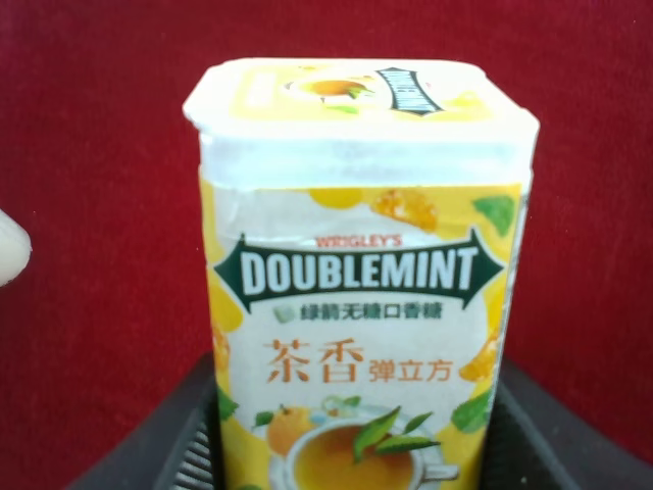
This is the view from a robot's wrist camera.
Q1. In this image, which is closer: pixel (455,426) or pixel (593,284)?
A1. pixel (455,426)

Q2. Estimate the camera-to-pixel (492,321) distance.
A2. around 8.1 centimeters

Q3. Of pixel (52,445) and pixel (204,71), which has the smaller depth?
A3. pixel (52,445)

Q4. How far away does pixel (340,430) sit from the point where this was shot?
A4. around 8.5 centimeters

